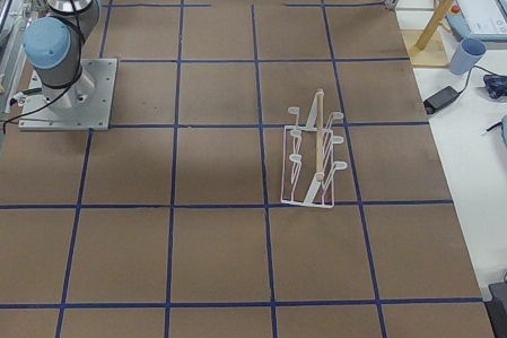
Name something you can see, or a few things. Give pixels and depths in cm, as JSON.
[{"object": "blue plaid pencil case", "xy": [498, 86], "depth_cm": 130.3}, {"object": "wooden mug tree stand", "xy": [429, 44], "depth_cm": 139.9}, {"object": "white wire cup rack", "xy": [308, 155], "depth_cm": 112.4}, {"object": "black power adapter", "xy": [448, 94], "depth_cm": 130.3}]
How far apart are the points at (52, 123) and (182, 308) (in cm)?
62.0
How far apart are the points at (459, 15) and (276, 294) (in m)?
1.168
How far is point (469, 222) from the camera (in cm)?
111.7
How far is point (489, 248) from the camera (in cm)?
108.2
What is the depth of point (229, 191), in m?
1.083
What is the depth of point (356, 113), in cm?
119.8
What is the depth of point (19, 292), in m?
0.959
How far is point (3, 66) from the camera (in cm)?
232.3
